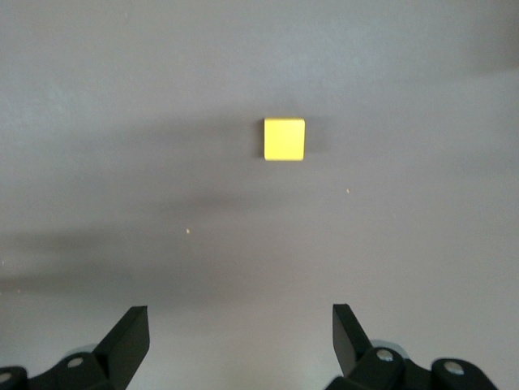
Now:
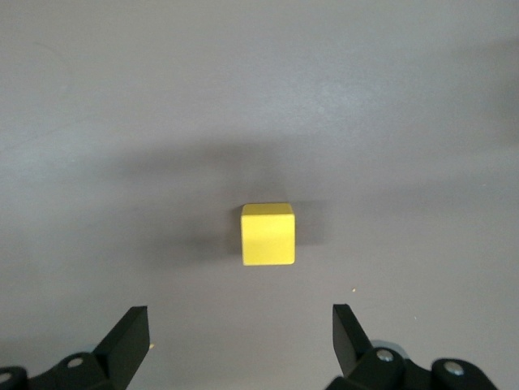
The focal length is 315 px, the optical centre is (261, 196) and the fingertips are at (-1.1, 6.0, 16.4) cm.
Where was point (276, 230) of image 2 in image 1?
[290, 131]
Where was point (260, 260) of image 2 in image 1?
[277, 155]
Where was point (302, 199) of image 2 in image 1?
[310, 115]
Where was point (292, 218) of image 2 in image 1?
[303, 122]
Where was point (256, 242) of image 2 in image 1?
[275, 140]
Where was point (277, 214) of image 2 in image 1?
[291, 119]
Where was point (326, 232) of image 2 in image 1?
[329, 142]
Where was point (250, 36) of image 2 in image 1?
out of view
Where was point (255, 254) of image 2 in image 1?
[274, 150]
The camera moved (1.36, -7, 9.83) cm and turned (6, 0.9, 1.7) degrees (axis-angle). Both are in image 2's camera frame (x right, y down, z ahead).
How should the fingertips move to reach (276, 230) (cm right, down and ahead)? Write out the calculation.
Match in image 1: (290, 131)
Lens distortion: small
Without the rotation = (290, 131) rotated by (-6, -0.9, -1.7) degrees = (283, 164)
Shift in y = 164 - 230 = -66 px
Pixels from centre = 164 - 196 = -32 px
Depth = (focal length · move down - pixels from centre · move ahead) / shift = (315 · (-7) - (-32) · 9.83) / (-66) = (-2205 - (-314.56)) / (-66) = -1890.44 / (-66) = 28.6 cm
Right of the camera = (x - centre x) · depth / focal length = (276 - 261) · 28.6 / 315 = 1.4 cm
Down from the camera = (y - centre y) · depth / focal length = (230 - 196) · 28.6 / 315 = 3.1 cm
Offset = (right, down, depth) - fingertips = (1.4, 3.1, 28.6) - (-1.1, 6.0, 16.4) = (2.5, -2.9, 12.2) cm
Would closing now pinch that exact spot? no
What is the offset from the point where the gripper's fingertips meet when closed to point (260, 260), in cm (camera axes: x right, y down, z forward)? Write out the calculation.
Match in image 1: (277, 155)
Lens distortion: small
Without the rotation = (277, 155) rotated by (-6, -0.9, -1.7) degrees = (271, 188)
Shift in y = 188 - 260 = -72 px
Pixels from centre = 188 - 196 = -8 px
Depth = (focal length · move down - pixels from centre · move ahead) / shift = (315 · (-7) - (-8) · 9.83) / (-72) = (-2205 - (-78.64)) / (-72) = -2126.36 / (-72) = 29.5 cm
Right of the camera = (x - centre x) · depth / focal length = (260 - 261) · 29.5 / 315 = -0.1 cm
Down from the camera = (y - centre y) · depth / focal length = (260 - 196) · 29.5 / 315 = 6.0 cm
Offset = (right, down, depth) - fingertips = (-0.1, 6.0, 29.5) - (-1.1, 6.0, 16.4) = (1.0, 0.0, 13.1) cm
Would closing now pinch that exact spot? no
